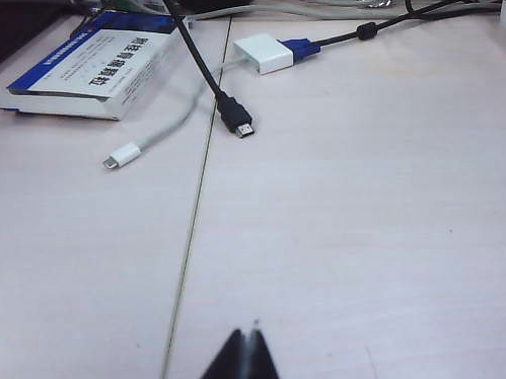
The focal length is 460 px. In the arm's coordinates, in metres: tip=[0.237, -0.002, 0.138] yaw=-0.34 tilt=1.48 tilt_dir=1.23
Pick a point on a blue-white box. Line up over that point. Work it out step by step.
Blue-white box: at (95, 69)
Going straight down, the gripper lands: below the image
Offset right in the image ≈ -0.169 m
Offset up in the image ≈ 0.326 m
Image right, in the arm's axes = (cos(yaw), sin(yaw)) = (cos(-0.34), sin(-0.34)) = (0.943, -0.333)
Image up, in the arm's axes = (-sin(yaw), cos(yaw)) = (0.333, 0.943)
Move = offset right × image right + offset up × image up = -0.169 × (0.943, -0.333) + 0.326 × (0.333, 0.943) = (-0.051, 0.364) m
New position = tip + move = (0.237, -0.002) + (-0.051, 0.364) = (0.186, 0.362) m
Length of the move = √((-0.051)² + 0.364²) = 0.368 m
Lined up already (within 0.02 m)? 0.368 ≥ 0.02, so no
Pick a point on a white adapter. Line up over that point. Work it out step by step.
White adapter: at (264, 52)
Going straight down, the gripper lands: below the image
Offset right in the image ≈ -0.024 m
Offset up in the image ≈ 0.383 m
Image right, in the arm's axes = (cos(yaw), sin(yaw)) = (cos(-0.34), sin(-0.34)) = (0.943, -0.333)
Image up, in the arm's axes = (-sin(yaw), cos(yaw)) = (0.333, 0.943)
Move = offset right × image right + offset up × image up = -0.024 × (0.943, -0.333) + 0.383 × (0.333, 0.943) = (0.105, 0.369) m
New position = tip + move = (0.237, -0.002) + (0.105, 0.369) = (0.342, 0.367) m
Length of the move = √(0.105² + 0.369²) = 0.384 m
Lined up already (within 0.02 m)? 0.384 ≥ 0.02, so no
